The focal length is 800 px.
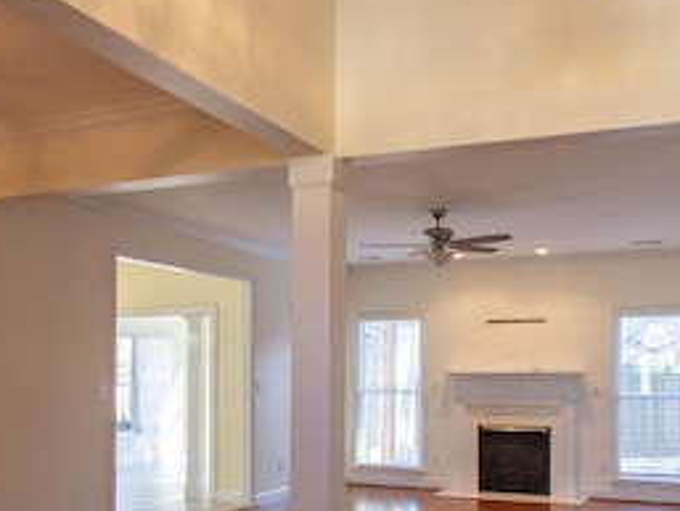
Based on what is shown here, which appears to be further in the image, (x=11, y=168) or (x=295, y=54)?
(x=11, y=168)

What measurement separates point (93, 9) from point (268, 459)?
6.74 metres

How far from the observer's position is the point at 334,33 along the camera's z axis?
360 cm

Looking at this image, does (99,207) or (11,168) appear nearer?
(11,168)

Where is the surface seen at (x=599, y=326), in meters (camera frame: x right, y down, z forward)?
(2.81, 0.80, 8.57)

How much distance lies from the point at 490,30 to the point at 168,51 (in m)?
1.44

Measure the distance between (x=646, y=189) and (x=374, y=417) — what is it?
15.8ft

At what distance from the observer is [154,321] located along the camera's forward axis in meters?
11.5

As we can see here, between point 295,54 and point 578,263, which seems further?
point 578,263

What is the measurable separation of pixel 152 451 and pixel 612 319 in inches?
266

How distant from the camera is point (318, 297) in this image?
3439 mm

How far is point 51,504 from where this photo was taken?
5.50 m

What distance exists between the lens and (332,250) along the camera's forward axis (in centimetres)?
347

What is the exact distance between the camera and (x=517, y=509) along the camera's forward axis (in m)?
7.72

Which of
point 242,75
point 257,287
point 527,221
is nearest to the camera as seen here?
point 242,75

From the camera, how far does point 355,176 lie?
17.1ft

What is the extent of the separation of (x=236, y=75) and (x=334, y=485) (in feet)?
5.67

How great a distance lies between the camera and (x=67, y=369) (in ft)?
18.9

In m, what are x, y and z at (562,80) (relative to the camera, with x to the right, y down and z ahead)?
(0.85, -0.65, 3.13)

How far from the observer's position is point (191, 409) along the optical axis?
8.57 meters

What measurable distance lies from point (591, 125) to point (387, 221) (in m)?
3.81

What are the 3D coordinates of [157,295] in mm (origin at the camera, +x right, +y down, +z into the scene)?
(-2021, 473, 8839)

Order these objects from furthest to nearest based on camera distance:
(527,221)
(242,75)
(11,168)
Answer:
(527,221) → (11,168) → (242,75)
